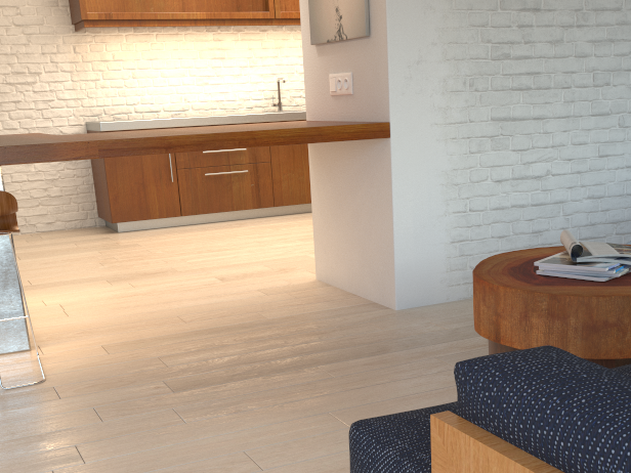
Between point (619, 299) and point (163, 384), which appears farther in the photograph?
point (163, 384)

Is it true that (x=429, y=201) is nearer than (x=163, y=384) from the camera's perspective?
No

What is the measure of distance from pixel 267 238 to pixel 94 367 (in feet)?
11.2

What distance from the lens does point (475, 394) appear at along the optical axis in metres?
1.39

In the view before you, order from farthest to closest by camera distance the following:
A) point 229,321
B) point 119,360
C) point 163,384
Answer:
1. point 229,321
2. point 119,360
3. point 163,384

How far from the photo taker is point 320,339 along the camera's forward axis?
4.03 m

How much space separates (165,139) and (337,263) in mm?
1487

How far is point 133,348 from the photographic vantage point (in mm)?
4058

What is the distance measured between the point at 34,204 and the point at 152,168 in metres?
1.13

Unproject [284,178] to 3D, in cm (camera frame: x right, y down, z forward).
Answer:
(-28, -51, 835)

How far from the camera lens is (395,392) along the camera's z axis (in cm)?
323

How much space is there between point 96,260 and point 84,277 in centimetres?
66

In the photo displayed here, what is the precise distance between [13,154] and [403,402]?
185cm

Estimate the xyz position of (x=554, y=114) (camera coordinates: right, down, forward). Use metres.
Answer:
(1.25, -0.63, 4.75)

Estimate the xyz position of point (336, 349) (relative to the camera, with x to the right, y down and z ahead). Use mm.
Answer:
(90, 490, 3851)

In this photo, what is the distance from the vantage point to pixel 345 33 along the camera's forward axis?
464 cm

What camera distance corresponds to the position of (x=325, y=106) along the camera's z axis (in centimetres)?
501

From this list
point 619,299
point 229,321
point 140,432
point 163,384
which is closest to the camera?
point 619,299

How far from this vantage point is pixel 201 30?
852 cm

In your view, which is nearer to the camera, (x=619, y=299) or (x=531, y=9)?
(x=619, y=299)

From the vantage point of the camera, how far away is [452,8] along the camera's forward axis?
443cm

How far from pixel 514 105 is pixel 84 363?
2.47m

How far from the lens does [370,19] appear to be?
14.6 ft
